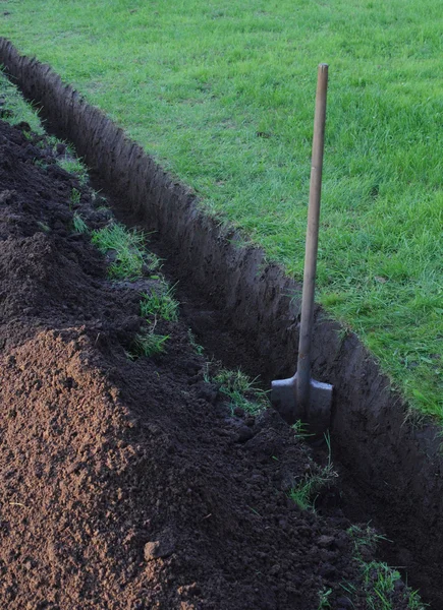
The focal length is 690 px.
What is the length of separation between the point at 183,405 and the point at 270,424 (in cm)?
48

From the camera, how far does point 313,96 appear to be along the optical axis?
6.38 m

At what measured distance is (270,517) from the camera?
273cm

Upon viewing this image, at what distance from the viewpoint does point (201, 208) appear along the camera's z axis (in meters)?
4.88

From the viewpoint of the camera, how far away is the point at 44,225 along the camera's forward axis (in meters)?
4.64

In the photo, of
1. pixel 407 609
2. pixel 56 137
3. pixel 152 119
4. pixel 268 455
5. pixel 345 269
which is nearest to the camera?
pixel 407 609

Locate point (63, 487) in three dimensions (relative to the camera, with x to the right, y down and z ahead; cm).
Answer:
(-56, 64, 241)

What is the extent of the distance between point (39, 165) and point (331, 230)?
302 cm

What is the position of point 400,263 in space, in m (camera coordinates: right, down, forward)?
(1.02, -0.23, 3.89)

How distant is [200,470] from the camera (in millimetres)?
2617

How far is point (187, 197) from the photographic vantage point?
16.6 ft

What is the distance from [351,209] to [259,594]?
9.40ft

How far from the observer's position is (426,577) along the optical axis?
3016 millimetres

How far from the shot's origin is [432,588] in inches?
117

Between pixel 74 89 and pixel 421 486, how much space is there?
593 cm

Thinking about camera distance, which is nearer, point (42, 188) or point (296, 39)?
point (42, 188)

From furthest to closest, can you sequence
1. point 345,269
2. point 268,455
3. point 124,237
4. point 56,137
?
point 56,137
point 124,237
point 345,269
point 268,455

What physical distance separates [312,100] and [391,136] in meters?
1.20

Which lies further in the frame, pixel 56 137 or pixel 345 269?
pixel 56 137

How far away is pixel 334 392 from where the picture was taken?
3568mm

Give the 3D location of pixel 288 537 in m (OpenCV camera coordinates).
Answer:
(0.26, 0.91, 2.68)

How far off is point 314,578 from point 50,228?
3.16 metres

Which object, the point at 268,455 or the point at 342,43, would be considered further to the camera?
the point at 342,43
